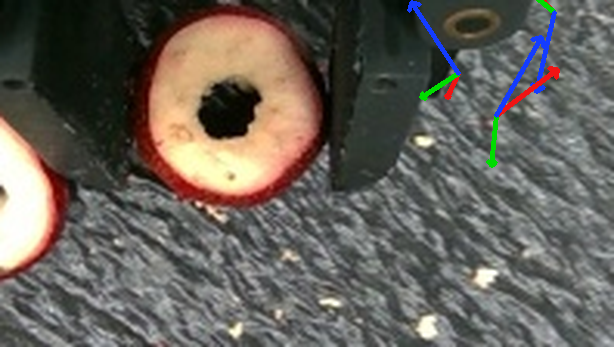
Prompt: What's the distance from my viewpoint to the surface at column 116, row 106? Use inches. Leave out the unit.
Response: 3.6

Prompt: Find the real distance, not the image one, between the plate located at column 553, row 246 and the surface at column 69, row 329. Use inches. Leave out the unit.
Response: 3.5

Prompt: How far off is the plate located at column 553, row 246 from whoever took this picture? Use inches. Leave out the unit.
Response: 5.1

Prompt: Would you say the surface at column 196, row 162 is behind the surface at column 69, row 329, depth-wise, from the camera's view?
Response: nope

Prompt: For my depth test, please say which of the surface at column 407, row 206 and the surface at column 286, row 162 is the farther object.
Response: surface at column 407, row 206

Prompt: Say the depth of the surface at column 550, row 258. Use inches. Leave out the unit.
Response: 5.1

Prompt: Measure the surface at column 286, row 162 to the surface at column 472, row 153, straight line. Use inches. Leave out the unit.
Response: 2.1

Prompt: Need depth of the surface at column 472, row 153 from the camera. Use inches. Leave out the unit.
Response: 5.0

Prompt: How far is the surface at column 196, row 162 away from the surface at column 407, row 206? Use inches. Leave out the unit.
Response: 2.1

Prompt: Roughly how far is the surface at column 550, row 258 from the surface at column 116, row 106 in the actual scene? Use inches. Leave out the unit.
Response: 3.4

